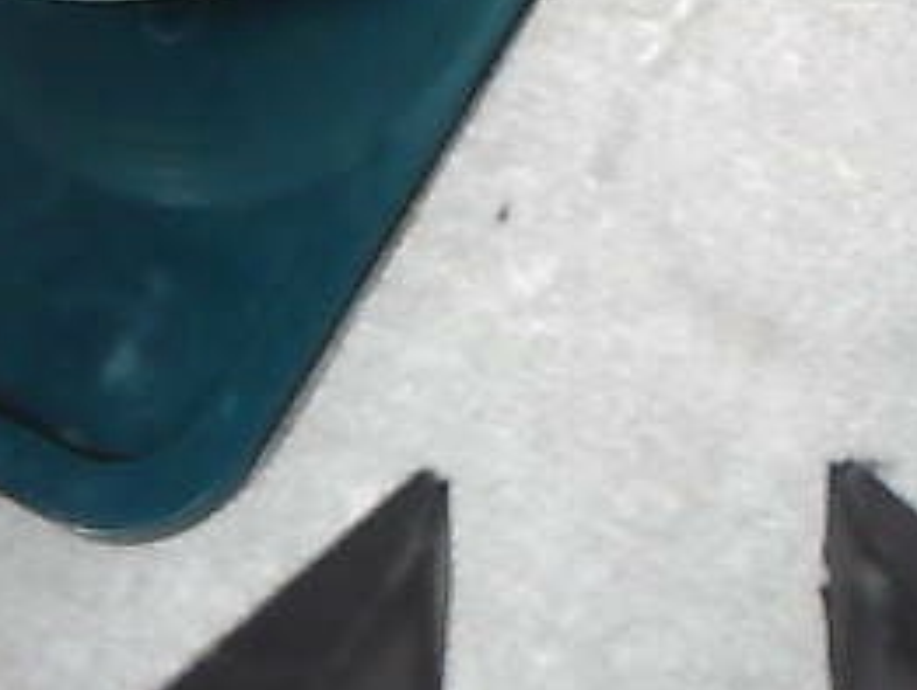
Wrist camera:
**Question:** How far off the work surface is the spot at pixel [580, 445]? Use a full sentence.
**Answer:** Relative to the work surface, the height of the spot at pixel [580, 445] is 0 millimetres.

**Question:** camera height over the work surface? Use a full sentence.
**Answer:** The lens's height over the work surface is 287 millimetres.

